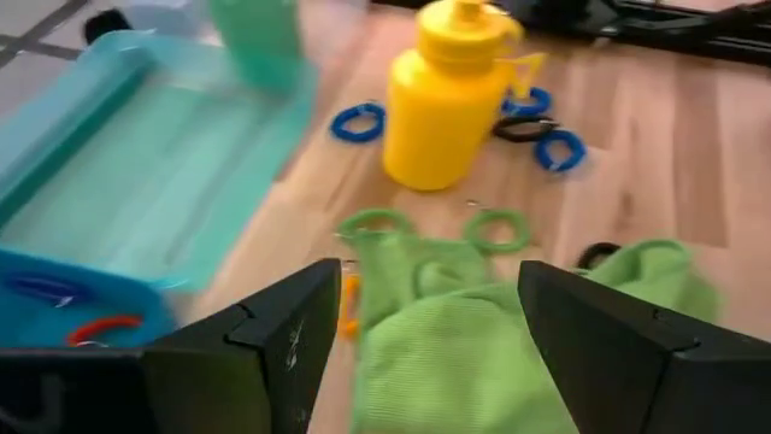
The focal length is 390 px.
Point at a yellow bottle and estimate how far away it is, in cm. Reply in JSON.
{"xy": [453, 74], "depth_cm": 29.0}
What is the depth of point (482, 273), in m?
0.354
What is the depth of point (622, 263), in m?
0.348
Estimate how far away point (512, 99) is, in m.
0.472
